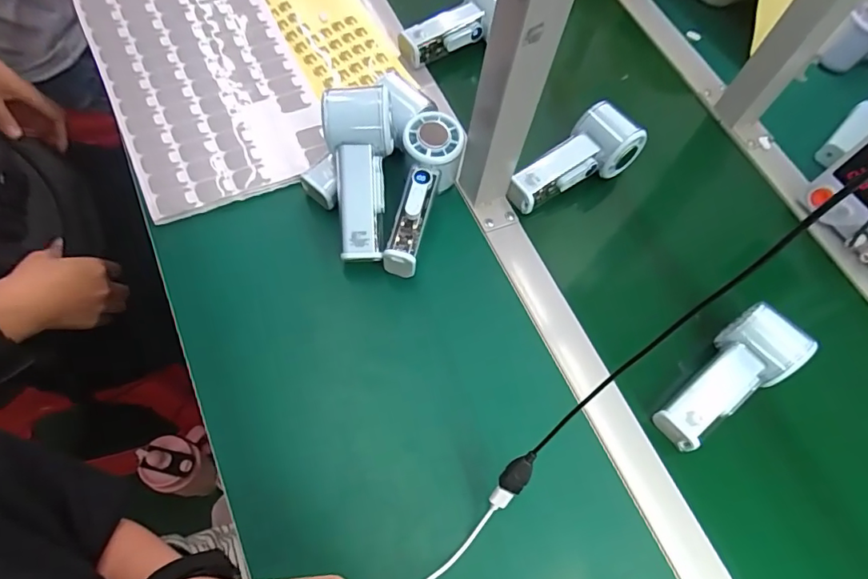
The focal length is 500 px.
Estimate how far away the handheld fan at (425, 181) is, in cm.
47.0
